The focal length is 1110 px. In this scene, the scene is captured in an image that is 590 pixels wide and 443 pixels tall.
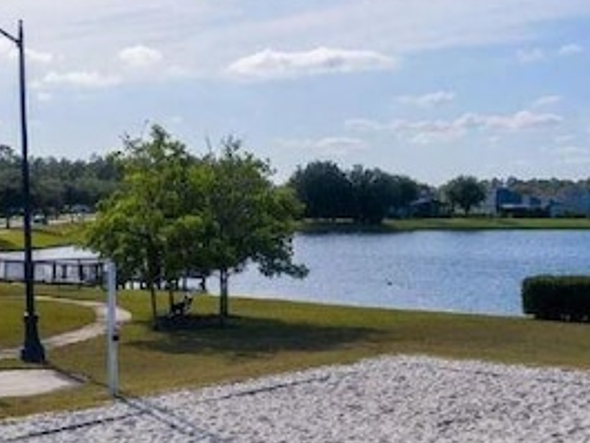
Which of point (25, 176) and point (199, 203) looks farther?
point (199, 203)

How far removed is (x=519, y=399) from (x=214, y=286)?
109ft

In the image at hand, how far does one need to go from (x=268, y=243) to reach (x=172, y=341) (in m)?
5.29

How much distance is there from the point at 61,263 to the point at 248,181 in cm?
1450

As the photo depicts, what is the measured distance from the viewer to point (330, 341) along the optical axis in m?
22.7

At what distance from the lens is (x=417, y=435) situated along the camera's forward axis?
42.8 ft

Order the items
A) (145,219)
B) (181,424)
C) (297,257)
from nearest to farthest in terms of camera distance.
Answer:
(181,424), (145,219), (297,257)

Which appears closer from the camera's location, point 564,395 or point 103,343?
point 564,395

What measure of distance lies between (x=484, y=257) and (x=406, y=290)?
24.1 metres

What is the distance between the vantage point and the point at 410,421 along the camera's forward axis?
1388 cm

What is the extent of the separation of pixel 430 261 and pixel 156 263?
35352 millimetres

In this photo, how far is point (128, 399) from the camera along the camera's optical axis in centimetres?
1538

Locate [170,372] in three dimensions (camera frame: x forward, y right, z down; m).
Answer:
(18.35, -2.07, 2.52)

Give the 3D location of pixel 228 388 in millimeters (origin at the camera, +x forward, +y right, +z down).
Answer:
(16306, -988, 2473)

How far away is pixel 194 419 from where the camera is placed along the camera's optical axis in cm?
1390

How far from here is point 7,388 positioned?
16411mm

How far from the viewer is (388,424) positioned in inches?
540

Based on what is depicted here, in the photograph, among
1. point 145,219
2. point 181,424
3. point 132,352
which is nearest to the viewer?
point 181,424

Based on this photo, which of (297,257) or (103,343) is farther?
(297,257)

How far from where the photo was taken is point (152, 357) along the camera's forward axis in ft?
67.5

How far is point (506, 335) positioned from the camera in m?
24.1

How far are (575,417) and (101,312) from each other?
16828 mm

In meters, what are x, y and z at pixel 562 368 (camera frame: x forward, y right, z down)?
(18.47, 4.49, 2.47)
